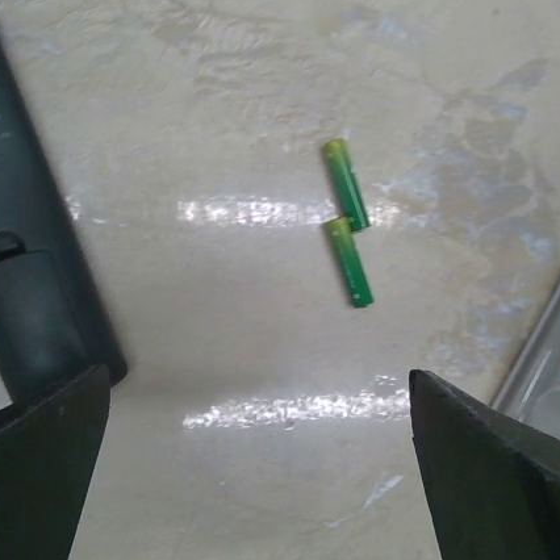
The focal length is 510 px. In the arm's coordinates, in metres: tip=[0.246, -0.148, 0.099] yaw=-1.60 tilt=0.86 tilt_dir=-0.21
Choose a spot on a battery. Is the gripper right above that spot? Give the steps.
Battery: pixel (337, 228)
Spot straight below the gripper: (223, 348)
Offset right in the image ≈ 0.049 m
Offset up in the image ≈ 0.055 m
Image right, in the arm's axes = (cos(yaw), sin(yaw)) = (cos(-1.60), sin(-1.60)) = (-0.029, -1.000)
Image up, in the arm's axes = (-sin(yaw), cos(yaw)) = (1.000, -0.029)
Move = offset right · image right + offset up · image up = 0.049 · (-0.029, -1.000) + 0.055 · (1.000, -0.029) = (0.054, -0.051) m
Target = tip + move = (0.246, -0.148) + (0.054, -0.051) = (0.300, -0.199) m
Distance to move = √(0.054² + (-0.051)²) = 0.074 m
Lined up (within 0.02 m)? 0.074 ≥ 0.02, so no
